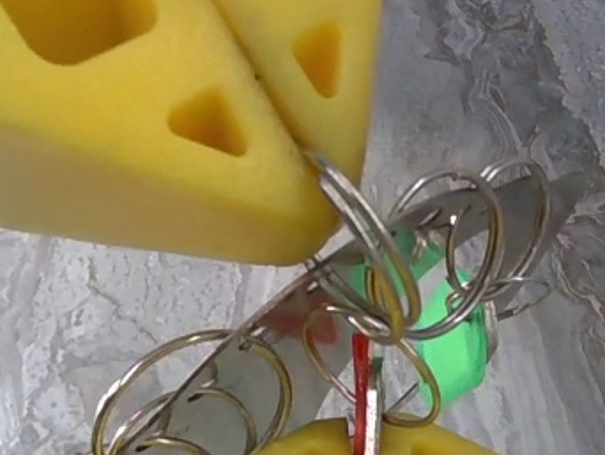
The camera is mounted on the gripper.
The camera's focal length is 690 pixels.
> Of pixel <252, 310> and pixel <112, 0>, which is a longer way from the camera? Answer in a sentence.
Of pixel <252, 310> and pixel <112, 0>, the one farther from the camera is pixel <252, 310>.
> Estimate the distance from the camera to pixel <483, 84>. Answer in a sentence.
The camera's distance to pixel <483, 84> comes out to 332 millimetres.
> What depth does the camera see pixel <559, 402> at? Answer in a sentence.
Pixel <559, 402> has a depth from the camera of 255 millimetres.
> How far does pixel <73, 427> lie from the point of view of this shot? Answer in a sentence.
From where the picture was taken, pixel <73, 427> is about 253 millimetres away.
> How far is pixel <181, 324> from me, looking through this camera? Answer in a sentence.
The picture puts pixel <181, 324> at a depth of 271 millimetres.
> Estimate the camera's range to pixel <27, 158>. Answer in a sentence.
The distance between the lens and pixel <27, 158> is 54 millimetres.
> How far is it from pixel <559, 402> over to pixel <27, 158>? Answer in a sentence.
In the real scene, pixel <559, 402> and pixel <27, 158> are separated by 243 millimetres, point to point.
